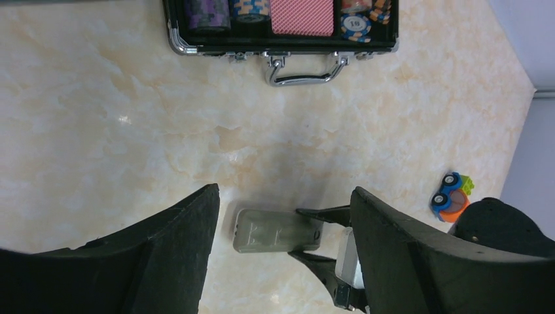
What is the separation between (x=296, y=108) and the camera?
354 millimetres

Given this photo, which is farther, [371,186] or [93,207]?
[371,186]

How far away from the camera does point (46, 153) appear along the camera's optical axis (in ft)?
0.750

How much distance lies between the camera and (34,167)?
0.226 meters

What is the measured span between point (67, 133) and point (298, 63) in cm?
24.8

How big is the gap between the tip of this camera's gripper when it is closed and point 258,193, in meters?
0.199

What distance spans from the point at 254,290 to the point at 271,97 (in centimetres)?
24.6

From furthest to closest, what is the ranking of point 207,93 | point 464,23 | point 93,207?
point 464,23
point 207,93
point 93,207

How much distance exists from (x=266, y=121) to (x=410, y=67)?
286 mm

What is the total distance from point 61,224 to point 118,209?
0.044 m

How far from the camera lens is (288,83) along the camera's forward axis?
33.4cm

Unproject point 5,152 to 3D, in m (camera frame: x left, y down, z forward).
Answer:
(0.213, -0.003, 0.216)

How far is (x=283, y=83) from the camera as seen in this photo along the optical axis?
0.329 meters

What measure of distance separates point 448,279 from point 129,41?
284 millimetres

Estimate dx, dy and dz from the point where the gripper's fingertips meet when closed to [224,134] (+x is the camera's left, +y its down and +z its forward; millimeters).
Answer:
(63, -44, 160)

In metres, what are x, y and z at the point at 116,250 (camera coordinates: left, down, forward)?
(0.039, 0.022, 0.066)

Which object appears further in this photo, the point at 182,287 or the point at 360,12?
the point at 360,12

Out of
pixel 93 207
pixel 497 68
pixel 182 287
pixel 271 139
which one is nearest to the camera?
pixel 182 287

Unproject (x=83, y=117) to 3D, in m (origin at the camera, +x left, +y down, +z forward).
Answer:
(0.169, -0.034, 0.238)

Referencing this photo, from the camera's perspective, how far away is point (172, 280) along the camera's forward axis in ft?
0.297

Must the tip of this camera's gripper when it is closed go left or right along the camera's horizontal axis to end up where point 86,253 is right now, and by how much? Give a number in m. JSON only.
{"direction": "left", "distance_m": 0.043}

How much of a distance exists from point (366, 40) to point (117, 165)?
0.306 m

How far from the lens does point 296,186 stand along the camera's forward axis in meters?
0.373

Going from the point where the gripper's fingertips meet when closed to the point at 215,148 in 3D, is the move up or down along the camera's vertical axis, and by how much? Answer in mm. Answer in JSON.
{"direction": "up", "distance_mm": 28}

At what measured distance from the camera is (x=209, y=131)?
299 millimetres

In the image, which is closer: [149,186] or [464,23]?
[149,186]

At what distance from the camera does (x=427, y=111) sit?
50.8 centimetres
